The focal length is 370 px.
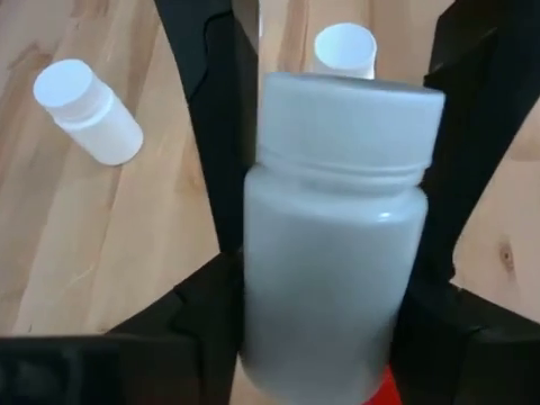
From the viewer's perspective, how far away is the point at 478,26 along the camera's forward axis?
0.231 feet

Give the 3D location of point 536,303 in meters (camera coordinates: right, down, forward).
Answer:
(0.154, 0.058, 0.206)

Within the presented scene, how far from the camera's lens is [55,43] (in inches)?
12.89

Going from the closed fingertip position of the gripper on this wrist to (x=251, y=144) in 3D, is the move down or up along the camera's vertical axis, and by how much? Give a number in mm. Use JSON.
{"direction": "up", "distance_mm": 31}

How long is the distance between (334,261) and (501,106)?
0.04 m

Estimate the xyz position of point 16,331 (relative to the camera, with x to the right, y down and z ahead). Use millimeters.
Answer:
(-158, 80, 231)

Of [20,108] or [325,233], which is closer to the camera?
[325,233]

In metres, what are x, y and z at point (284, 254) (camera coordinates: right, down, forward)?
(0.003, 0.010, 0.068)

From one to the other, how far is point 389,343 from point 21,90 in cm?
35.0

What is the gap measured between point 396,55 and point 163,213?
0.21 meters

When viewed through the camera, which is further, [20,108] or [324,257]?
[20,108]

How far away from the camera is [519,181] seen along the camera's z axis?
23.4cm

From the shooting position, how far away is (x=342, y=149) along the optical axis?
6.1 cm

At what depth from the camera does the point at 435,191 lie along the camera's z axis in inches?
2.84

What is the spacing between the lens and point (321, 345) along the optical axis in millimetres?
72

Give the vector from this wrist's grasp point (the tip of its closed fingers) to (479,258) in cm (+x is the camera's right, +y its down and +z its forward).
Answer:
(11.4, 1.6, 11.0)

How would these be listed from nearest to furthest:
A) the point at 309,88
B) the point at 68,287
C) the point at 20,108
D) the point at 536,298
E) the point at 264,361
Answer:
1. the point at 309,88
2. the point at 264,361
3. the point at 536,298
4. the point at 68,287
5. the point at 20,108

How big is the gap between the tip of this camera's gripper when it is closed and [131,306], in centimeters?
16.4

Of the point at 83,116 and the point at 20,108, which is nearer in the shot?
the point at 83,116

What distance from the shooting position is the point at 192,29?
2.72 inches

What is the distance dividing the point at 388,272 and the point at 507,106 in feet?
0.12

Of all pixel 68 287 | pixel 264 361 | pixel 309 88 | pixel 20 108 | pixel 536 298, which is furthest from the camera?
pixel 20 108

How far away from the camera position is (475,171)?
70 millimetres

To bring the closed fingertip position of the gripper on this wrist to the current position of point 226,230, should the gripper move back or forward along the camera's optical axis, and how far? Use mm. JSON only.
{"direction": "back", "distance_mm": 26}

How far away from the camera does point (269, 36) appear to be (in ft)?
1.00

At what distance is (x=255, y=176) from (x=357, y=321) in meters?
0.03

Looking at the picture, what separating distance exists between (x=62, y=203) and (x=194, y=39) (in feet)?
0.78
